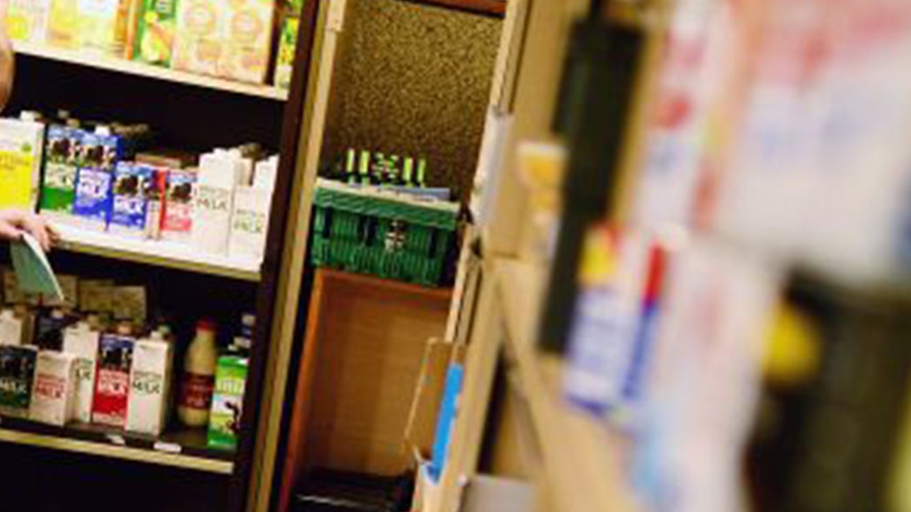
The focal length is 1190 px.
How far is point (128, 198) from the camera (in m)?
3.168
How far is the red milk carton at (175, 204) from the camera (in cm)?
319.1
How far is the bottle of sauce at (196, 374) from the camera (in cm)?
340.2
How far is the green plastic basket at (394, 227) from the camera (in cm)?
315.6
